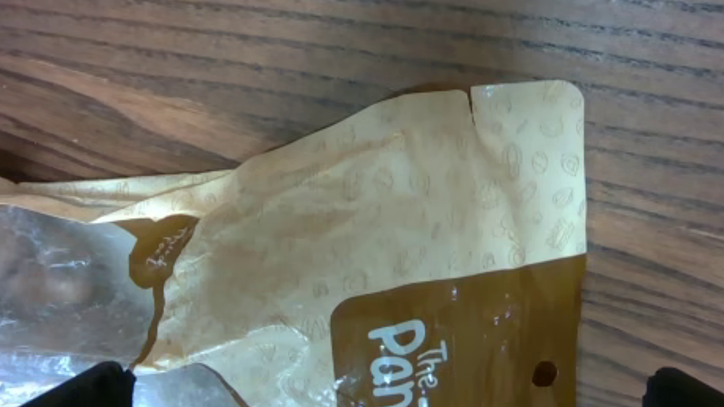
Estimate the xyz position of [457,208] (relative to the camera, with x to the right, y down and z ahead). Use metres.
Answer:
(0.022, 0.001, 0.116)

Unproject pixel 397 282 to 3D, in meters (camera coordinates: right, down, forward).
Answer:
(0.008, 0.018, 0.116)

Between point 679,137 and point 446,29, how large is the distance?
0.212 feet

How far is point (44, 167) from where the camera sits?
0.17 metres

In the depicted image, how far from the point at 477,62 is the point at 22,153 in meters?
0.14

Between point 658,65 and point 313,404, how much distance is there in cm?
11.8

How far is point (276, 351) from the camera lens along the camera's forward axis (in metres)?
0.12

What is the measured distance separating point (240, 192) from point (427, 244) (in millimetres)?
50

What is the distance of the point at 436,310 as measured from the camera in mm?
119

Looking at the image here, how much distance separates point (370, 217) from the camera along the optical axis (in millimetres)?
115

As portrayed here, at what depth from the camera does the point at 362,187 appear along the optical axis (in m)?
0.12

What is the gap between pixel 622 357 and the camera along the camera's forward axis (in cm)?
13.9

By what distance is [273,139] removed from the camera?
14.6 cm

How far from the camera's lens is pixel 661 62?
4.66 inches

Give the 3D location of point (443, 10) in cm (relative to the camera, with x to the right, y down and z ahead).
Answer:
(2.1, -4.9, 12.7)

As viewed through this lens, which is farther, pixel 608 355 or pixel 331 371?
pixel 608 355

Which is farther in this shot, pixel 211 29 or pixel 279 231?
pixel 211 29

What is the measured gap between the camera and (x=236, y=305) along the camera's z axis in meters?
0.12

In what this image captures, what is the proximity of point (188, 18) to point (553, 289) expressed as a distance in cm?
12.1

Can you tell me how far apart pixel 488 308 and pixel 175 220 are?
86 millimetres
